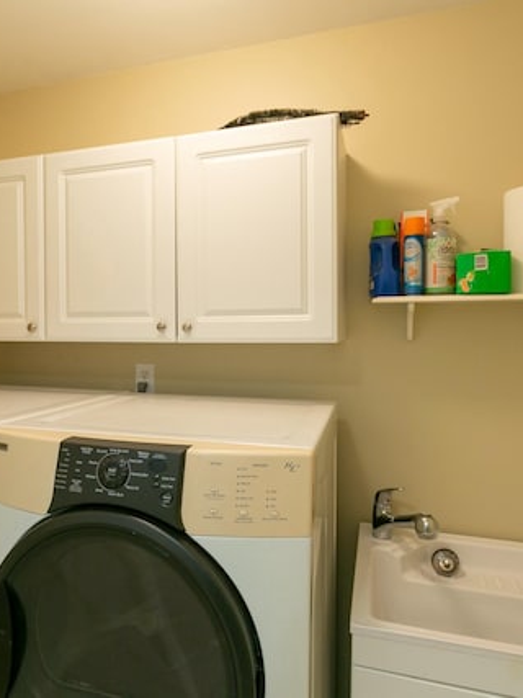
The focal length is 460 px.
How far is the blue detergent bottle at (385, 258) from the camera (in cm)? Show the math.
Endpoints: (384, 218), (386, 296)
True size ≈ 24.9 cm
Size in the image = √((386 - 384)² + (296 - 218)²) = 78 px
Depth = focal length · true size / size in the image = 460 · 24.9 / 78 = 146.8 cm
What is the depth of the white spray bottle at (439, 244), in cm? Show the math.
Endpoints: (442, 198), (441, 294)
True size ≈ 29.2 cm
Size in the image = √((442 - 441)² + (294 - 198)²) = 96 px
Depth = focal length · true size / size in the image = 460 · 29.2 / 96 = 139.9 cm
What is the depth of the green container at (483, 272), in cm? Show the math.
Endpoints: (455, 272), (512, 272)
True size ≈ 16.5 cm
Size in the image = 512 - 455 = 57 px
Depth = focal length · true size / size in the image = 460 · 16.5 / 57 = 133.2 cm
